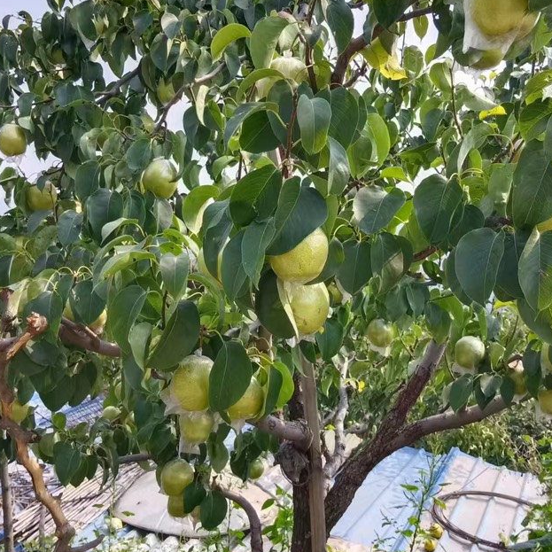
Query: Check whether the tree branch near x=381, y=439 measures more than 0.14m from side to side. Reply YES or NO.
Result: NO
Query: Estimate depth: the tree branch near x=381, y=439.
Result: 1.82m
